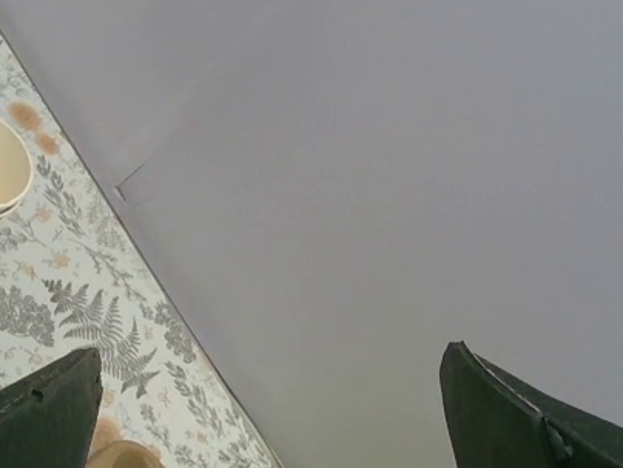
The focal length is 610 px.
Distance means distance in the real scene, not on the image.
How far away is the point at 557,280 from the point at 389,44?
0.27m

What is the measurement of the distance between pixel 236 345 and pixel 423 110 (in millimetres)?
347

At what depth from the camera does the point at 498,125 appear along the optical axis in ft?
1.85

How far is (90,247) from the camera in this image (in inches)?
26.47

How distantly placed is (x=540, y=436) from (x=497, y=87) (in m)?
0.51

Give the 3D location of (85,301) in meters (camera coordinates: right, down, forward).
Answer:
(-0.240, 0.072, 0.627)

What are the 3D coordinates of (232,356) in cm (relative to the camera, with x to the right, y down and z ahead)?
(-9.8, 15.0, 73.2)

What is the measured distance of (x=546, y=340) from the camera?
58.2 cm

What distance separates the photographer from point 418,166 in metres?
0.60

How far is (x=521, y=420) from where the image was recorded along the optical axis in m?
0.10

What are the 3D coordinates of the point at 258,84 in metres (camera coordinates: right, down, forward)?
(-0.057, -0.156, 0.650)

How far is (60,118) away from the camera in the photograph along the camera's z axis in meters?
0.74

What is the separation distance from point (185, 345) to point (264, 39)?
352 mm

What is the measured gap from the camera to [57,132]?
2.395 ft

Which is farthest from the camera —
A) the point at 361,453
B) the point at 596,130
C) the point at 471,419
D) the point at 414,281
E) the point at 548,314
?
the point at 361,453

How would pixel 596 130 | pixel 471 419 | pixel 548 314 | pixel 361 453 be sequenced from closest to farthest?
pixel 471 419 < pixel 596 130 < pixel 548 314 < pixel 361 453

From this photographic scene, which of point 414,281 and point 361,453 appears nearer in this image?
point 414,281

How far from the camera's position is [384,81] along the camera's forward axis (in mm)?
597

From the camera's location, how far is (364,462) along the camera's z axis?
688mm

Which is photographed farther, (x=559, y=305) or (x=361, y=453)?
(x=361, y=453)

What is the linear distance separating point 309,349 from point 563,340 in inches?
10.49

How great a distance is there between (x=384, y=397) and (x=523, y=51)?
0.37 metres

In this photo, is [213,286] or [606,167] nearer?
[606,167]
